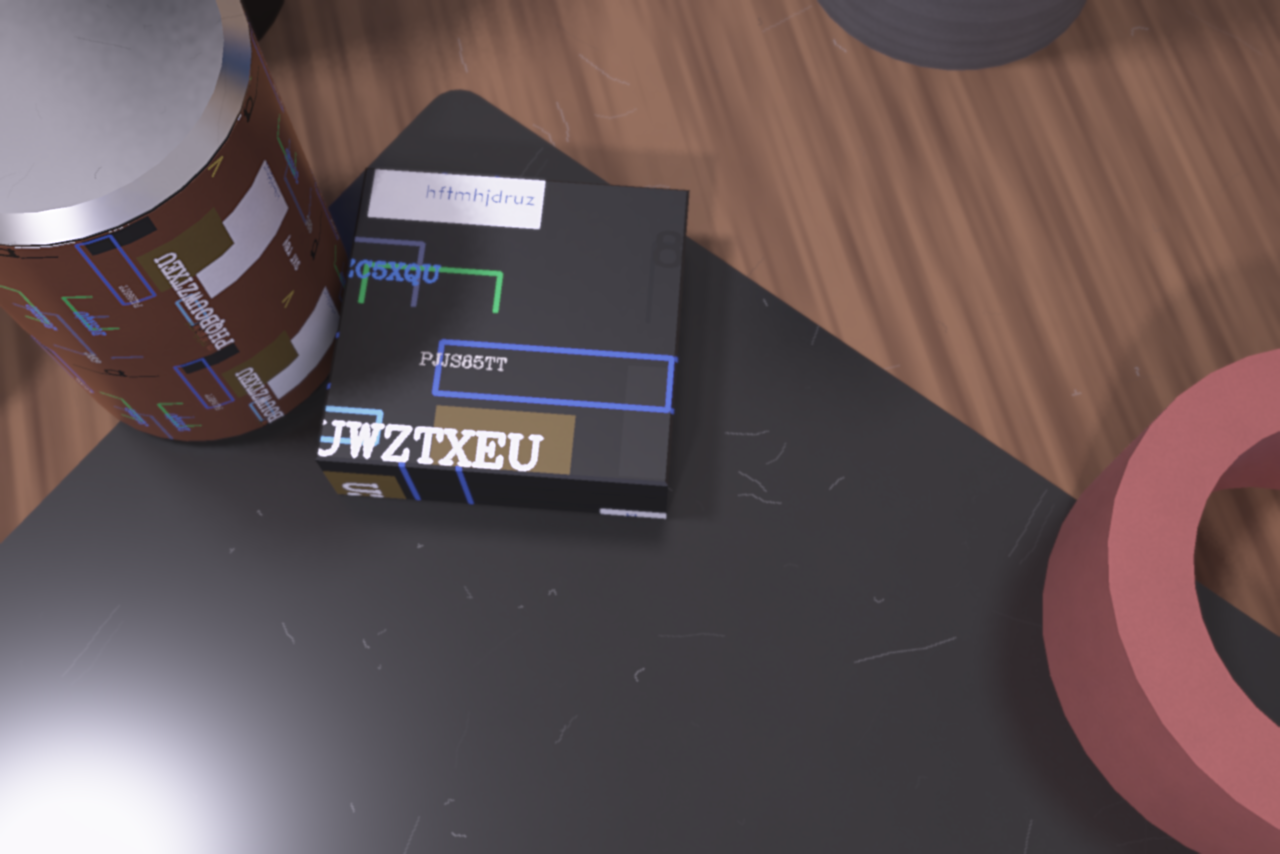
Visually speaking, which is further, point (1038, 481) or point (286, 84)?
point (286, 84)

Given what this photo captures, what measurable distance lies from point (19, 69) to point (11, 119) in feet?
0.035

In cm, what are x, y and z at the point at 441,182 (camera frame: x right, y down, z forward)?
(-4.9, -6.1, 33.5)

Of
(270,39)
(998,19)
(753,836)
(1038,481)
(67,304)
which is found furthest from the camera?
(270,39)

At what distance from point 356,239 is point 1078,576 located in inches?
7.38

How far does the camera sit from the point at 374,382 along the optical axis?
0.316m

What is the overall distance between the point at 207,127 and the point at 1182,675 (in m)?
0.217

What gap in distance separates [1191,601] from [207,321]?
0.213 meters

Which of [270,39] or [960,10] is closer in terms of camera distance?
[960,10]

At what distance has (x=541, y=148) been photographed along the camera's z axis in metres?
0.370

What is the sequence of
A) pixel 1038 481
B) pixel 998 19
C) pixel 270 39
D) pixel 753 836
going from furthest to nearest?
pixel 270 39, pixel 998 19, pixel 1038 481, pixel 753 836

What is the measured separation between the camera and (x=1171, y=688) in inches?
10.63

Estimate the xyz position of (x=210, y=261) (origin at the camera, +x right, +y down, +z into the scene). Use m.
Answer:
(-0.085, -0.033, 0.266)

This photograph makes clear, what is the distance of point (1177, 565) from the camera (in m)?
0.279

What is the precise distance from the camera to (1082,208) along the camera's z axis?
1.195 ft

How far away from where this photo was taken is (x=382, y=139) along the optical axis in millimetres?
371

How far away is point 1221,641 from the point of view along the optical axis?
322 millimetres

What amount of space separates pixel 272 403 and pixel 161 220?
8.8 centimetres

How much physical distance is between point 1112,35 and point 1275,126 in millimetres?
52

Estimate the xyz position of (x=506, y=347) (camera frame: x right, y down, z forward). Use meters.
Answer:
(-0.032, -0.019, 0.319)

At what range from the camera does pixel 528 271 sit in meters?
0.326

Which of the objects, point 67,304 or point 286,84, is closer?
point 67,304

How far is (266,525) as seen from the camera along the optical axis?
0.331 metres
